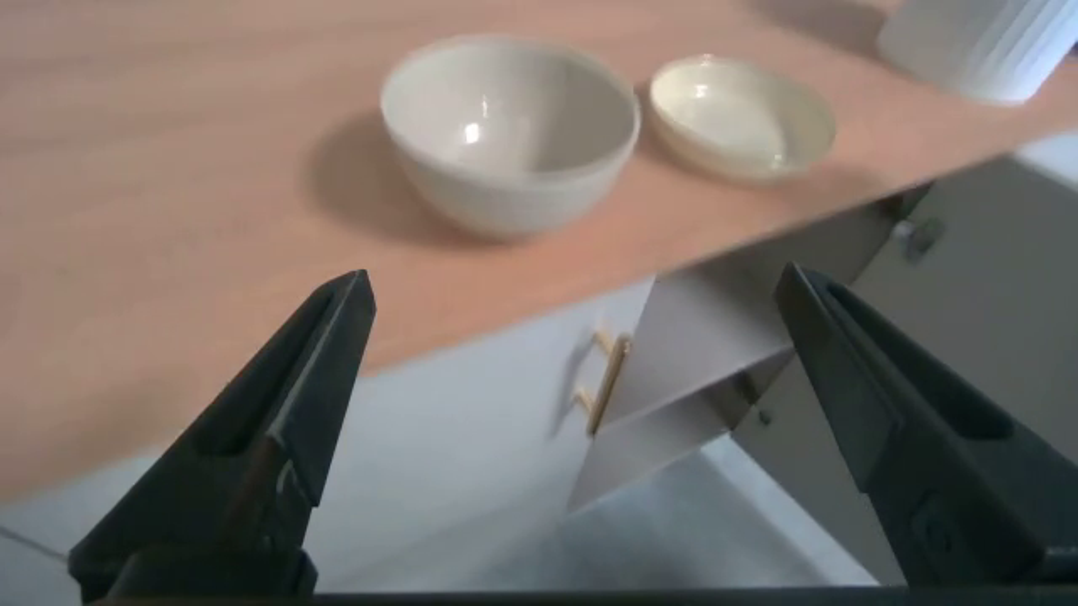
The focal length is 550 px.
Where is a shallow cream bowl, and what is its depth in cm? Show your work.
Position in the image: (740, 115)
Edges: (650, 88), (825, 155)
Span in pixels = √((825 − 650)² + (155 − 88)²) = 187 px
Actual span ≈ 14.4 cm
Distance = focal length × actual span / span in pixels = 550 × 14.4 / 187 = 42.4 cm
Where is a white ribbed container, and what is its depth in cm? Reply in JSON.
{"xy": [987, 39], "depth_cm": 53.5}
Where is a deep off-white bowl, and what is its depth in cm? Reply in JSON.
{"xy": [511, 128], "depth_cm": 37.0}
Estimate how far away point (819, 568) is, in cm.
95.5
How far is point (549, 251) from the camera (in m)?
0.333
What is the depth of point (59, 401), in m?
0.238
